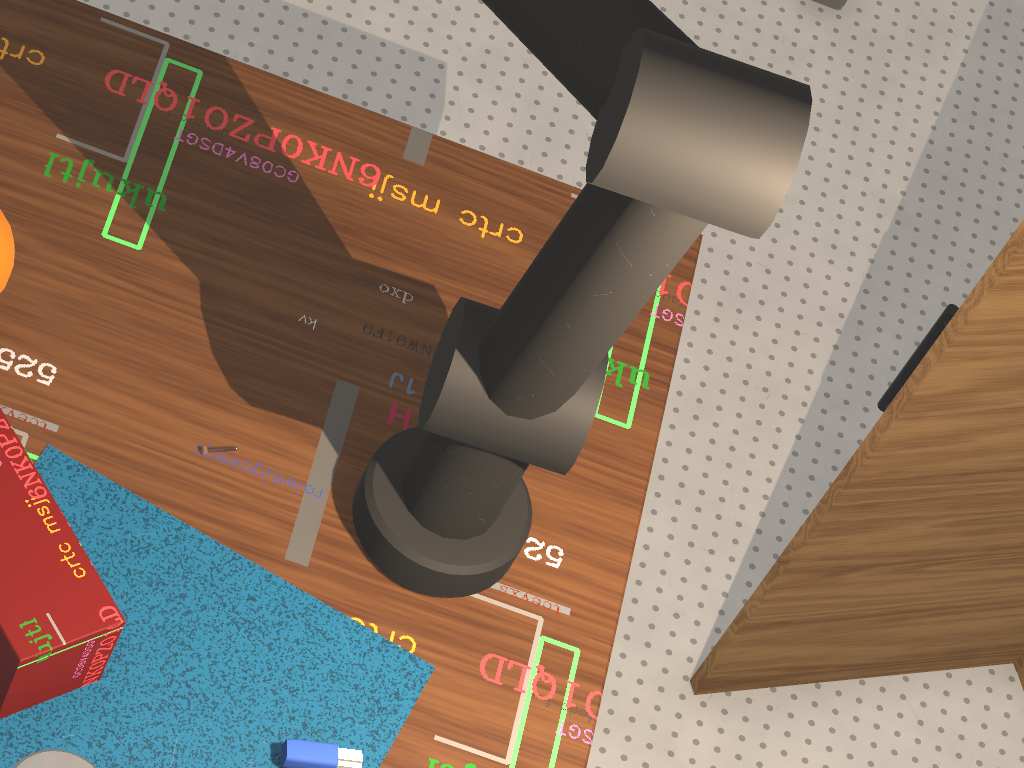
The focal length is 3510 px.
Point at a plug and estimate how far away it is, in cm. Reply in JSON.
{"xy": [318, 755], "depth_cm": 200.0}
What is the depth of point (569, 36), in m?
1.768
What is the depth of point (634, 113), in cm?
166.4
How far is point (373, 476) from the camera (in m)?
2.094
